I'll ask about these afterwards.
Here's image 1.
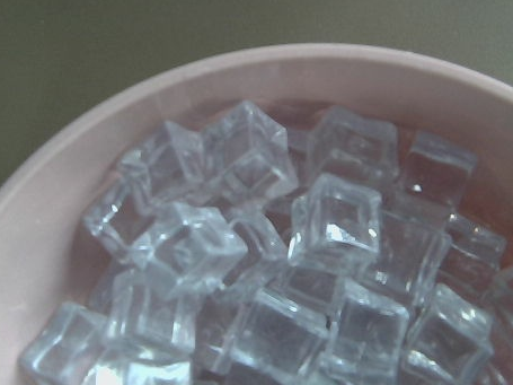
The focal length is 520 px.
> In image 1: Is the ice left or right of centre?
Right
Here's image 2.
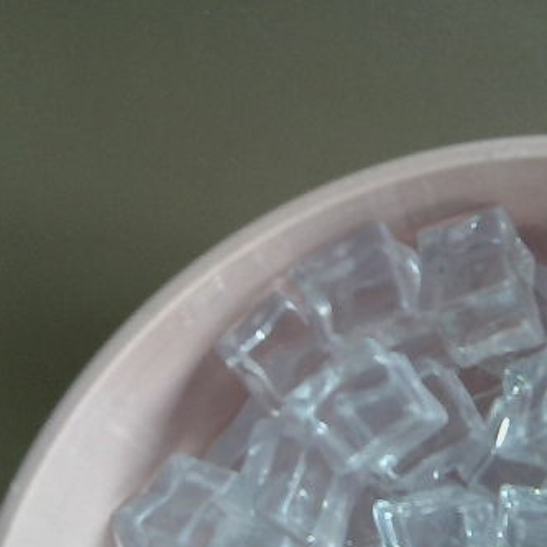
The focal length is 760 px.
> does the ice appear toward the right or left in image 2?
Right
